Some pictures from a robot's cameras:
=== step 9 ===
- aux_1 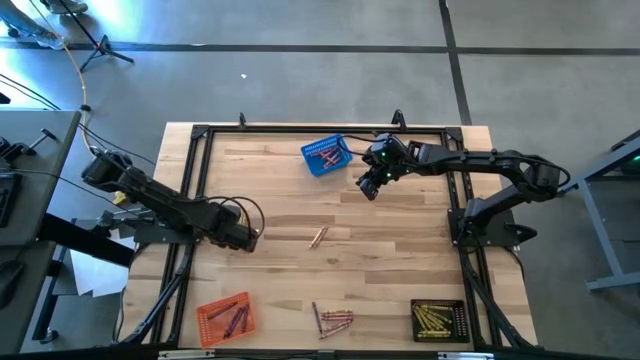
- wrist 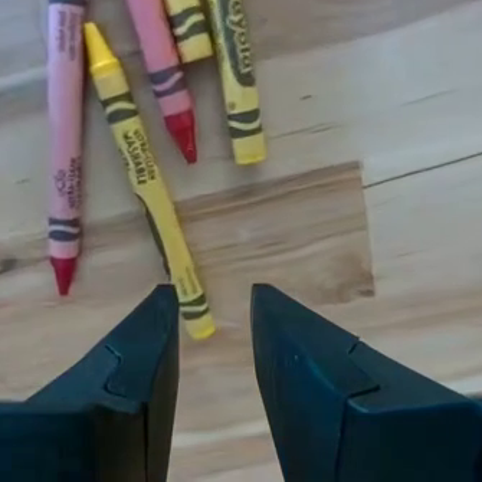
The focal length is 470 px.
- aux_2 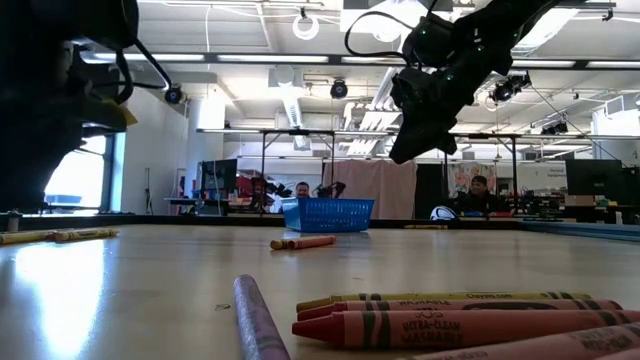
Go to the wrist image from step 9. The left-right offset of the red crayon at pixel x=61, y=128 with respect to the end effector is 4 cm left.
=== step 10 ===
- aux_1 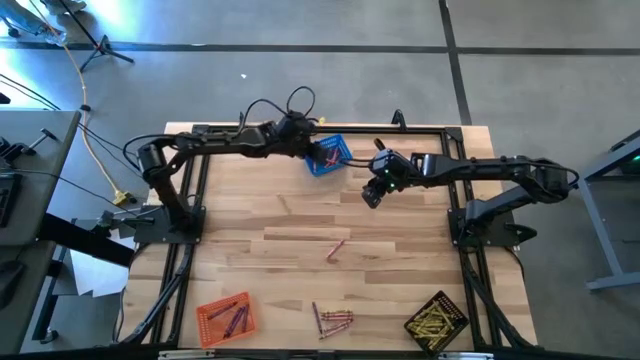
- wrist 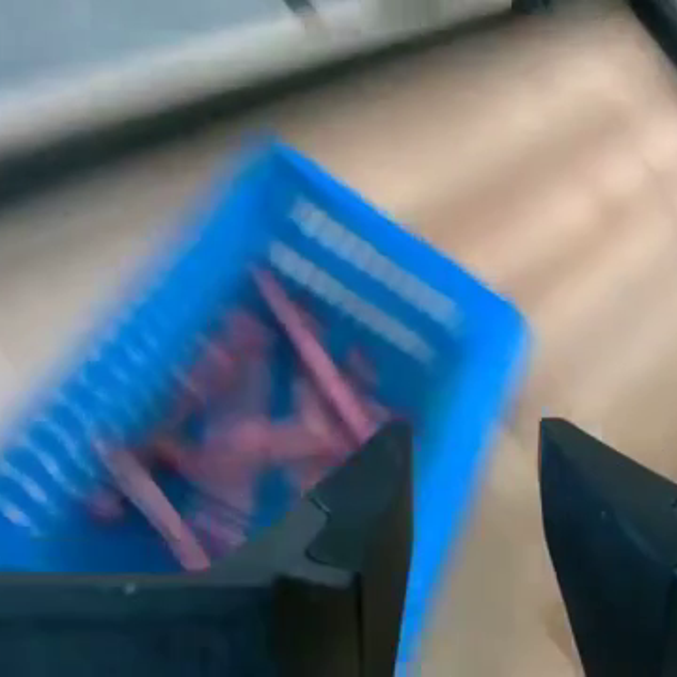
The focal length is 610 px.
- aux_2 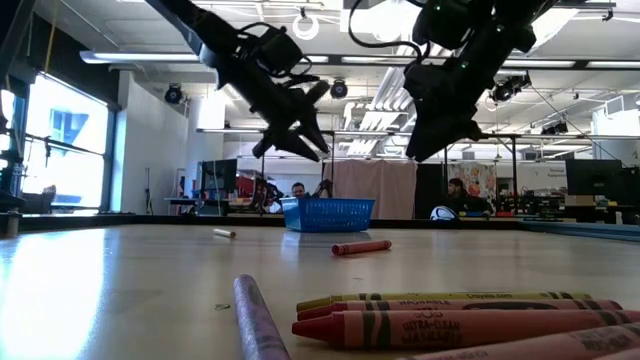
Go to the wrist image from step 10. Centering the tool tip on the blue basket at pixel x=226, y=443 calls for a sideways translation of 8 cm left.
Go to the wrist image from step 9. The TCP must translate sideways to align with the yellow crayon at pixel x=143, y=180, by 2 cm left.
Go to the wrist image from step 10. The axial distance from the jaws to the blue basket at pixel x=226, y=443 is 9 cm.
